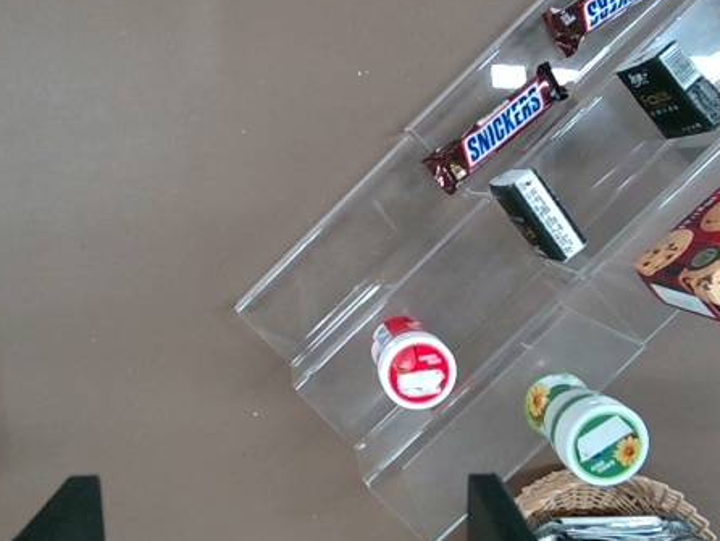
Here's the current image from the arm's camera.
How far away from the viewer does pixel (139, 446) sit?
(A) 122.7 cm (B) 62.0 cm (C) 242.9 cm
B
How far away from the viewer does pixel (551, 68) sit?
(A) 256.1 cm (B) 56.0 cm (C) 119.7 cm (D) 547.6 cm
B
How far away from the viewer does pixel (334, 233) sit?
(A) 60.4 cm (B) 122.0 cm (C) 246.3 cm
A
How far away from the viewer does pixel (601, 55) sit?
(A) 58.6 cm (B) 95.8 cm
A
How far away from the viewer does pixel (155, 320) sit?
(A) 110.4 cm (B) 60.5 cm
B
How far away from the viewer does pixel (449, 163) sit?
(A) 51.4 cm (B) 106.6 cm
A
